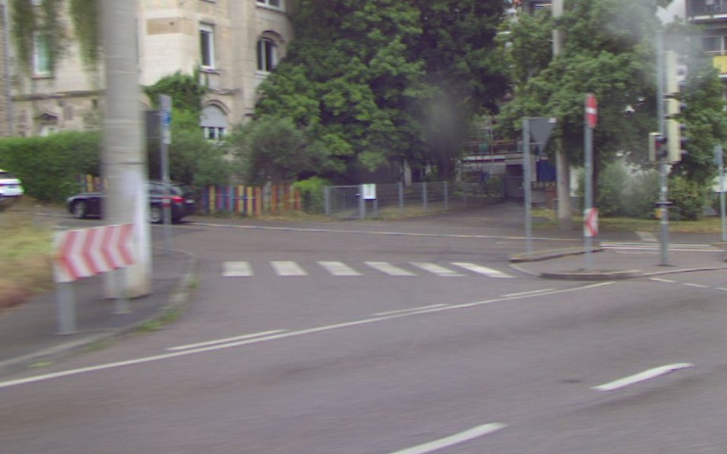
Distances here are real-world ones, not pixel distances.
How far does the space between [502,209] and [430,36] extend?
34.3ft

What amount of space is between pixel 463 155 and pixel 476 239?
1696 inches

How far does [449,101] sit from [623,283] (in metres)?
39.0

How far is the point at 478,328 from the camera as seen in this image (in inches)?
326

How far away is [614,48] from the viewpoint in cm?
3246

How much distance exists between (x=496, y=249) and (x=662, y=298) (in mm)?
9803

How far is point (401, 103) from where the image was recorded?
4275 centimetres

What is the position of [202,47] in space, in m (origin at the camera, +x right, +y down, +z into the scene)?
(-8.21, -8.79, 41.87)

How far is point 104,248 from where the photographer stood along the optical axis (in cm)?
957

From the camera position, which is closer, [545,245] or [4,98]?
[545,245]

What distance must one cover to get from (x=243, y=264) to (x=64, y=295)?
18.5 ft

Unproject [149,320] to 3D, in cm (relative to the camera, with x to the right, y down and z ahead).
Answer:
(-218, 91, 850)

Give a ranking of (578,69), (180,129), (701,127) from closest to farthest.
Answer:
(578,69)
(701,127)
(180,129)

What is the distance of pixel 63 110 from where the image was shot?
3923 centimetres

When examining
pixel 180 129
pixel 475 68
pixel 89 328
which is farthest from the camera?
pixel 475 68

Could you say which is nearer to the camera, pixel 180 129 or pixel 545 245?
pixel 545 245

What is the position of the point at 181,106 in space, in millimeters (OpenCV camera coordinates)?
(-8030, -5146, 36582)

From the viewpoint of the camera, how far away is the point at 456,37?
44066 mm

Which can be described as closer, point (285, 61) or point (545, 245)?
point (545, 245)

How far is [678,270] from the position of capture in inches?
583

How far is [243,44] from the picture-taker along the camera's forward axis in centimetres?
4054

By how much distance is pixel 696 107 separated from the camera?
2944 centimetres

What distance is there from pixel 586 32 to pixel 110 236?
26844 millimetres
